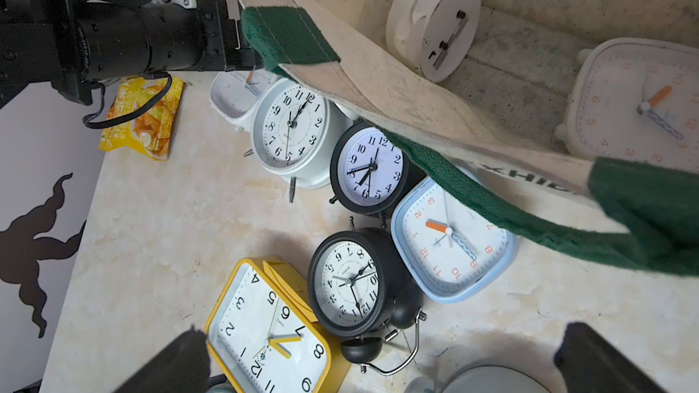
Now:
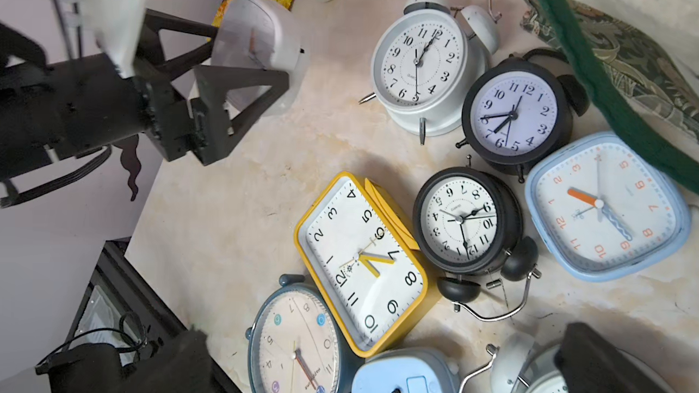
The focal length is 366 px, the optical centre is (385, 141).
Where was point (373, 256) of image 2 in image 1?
[282, 338]
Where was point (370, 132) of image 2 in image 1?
[269, 210]
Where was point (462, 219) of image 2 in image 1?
[352, 281]
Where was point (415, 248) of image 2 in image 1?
[314, 321]
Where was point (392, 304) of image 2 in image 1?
[305, 382]
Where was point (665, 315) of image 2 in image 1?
[532, 324]
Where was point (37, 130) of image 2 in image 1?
moved
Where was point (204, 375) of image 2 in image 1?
on the gripper
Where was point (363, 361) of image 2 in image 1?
out of view
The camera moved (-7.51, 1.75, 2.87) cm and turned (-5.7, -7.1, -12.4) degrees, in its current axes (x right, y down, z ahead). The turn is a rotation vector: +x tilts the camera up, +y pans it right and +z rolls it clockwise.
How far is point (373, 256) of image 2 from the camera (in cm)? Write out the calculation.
Match in image 1: (282, 338)
Lens distortion: small, but non-square pixels can throw off triangulation
Depth ≈ 35.3 cm
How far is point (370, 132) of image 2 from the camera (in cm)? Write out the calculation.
Match in image 1: (269, 210)
Lens distortion: small
Without the rotation = (269, 210) rotated by (5.7, 7.1, 12.4) degrees = (310, 151)
Parallax in x = 310 − 370 = -60 px
Pixels from centre = 310 − 385 = -75 px
Depth = (focal length × move right − pixels from centre × move ahead) ÷ parallax = (366 × (-7.51) − (-75) × 2.87) ÷ (-60) = (-2748.66 − (-215.25)) ÷ (-60) = -2533.41 ÷ (-60) = 42.2 cm
